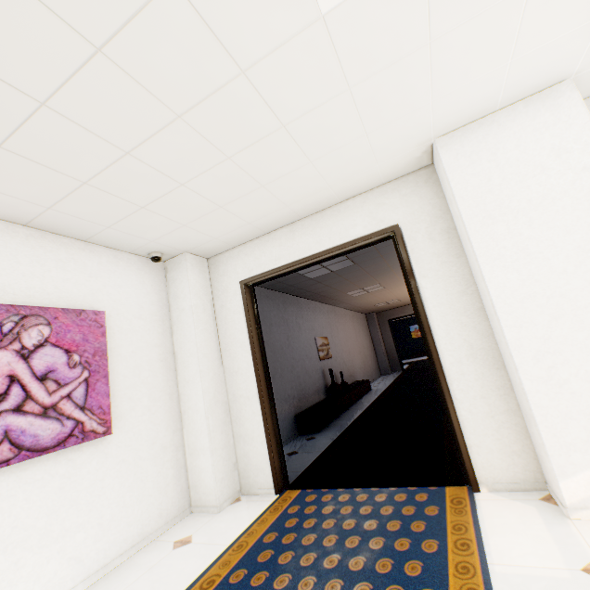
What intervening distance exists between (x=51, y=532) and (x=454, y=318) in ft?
12.2

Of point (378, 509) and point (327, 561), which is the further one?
point (378, 509)

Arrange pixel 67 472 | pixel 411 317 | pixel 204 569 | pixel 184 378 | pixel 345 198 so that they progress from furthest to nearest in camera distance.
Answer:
pixel 411 317 > pixel 184 378 > pixel 345 198 > pixel 67 472 > pixel 204 569

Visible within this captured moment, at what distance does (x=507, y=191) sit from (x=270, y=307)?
461 centimetres

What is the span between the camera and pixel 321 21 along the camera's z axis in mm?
1530

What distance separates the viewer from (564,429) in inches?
80.4

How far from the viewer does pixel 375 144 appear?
2.54 metres

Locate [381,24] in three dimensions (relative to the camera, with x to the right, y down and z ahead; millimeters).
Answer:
(469, -1461, 1603)

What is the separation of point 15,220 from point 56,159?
38.5 inches

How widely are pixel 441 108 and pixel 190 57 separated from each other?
1.83 m

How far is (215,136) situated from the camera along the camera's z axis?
2113 millimetres

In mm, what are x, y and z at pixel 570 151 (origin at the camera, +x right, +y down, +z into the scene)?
(2048, -1067, 2208)

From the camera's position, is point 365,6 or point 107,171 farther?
point 107,171

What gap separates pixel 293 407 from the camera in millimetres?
5957

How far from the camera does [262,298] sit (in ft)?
19.9

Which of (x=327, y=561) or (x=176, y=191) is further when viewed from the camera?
(x=176, y=191)

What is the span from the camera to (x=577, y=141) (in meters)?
2.19

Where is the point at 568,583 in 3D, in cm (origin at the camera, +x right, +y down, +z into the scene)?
(139, 147, 151)

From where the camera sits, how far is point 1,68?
4.73ft

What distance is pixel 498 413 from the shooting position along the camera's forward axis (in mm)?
2536

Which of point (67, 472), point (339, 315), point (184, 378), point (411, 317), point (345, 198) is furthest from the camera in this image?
point (411, 317)

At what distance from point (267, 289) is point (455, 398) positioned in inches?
171

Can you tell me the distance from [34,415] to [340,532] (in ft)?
8.39
